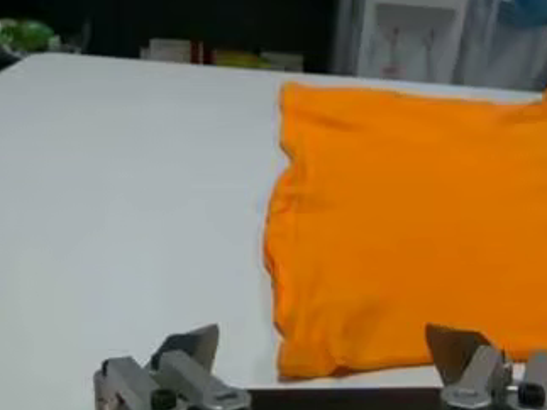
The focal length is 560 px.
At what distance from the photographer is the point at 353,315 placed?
27.2cm

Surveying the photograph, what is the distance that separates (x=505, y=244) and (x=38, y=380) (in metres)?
0.273

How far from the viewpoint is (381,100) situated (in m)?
0.592

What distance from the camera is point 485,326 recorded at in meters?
0.272

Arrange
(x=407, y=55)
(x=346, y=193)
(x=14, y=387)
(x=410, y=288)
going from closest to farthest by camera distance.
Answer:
(x=14, y=387) < (x=410, y=288) < (x=346, y=193) < (x=407, y=55)

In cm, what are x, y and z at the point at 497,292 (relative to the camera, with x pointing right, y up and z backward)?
(12.3, -4.8, -30.0)

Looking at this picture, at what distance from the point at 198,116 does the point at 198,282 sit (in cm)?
26.9

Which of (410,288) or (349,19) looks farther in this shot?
(349,19)

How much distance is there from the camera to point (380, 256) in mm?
325

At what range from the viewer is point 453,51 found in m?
1.611

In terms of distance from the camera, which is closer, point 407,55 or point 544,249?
point 544,249

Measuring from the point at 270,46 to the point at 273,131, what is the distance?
152.2cm

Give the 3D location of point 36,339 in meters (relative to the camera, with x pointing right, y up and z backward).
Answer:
(-0.105, -0.060, -0.252)

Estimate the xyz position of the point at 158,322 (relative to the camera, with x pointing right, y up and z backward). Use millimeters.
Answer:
(-54, -56, -267)

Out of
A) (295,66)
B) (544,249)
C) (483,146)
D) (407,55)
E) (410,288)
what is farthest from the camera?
(295,66)

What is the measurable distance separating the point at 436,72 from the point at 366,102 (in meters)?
1.161

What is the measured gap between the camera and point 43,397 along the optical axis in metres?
0.223

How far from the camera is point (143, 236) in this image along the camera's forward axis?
0.336 m

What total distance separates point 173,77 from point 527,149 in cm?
38.9

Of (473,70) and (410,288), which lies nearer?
(410,288)

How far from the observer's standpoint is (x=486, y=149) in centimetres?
50.1

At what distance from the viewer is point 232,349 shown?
0.252m

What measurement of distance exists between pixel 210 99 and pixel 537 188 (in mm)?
329
